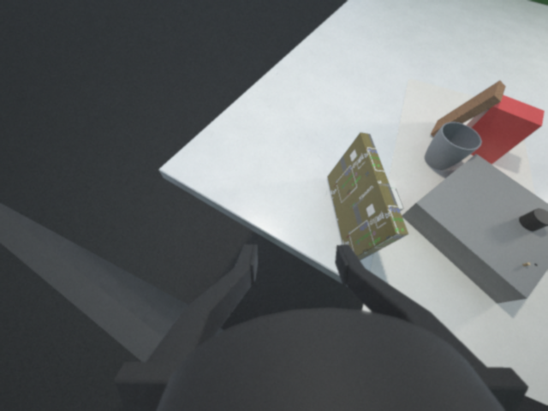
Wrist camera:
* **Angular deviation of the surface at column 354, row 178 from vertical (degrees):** 12
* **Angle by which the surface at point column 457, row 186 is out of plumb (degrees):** 90
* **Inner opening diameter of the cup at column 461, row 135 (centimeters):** 7
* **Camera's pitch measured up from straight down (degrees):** 30
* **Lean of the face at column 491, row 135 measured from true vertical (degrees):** 0
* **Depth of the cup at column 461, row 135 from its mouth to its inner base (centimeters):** 7
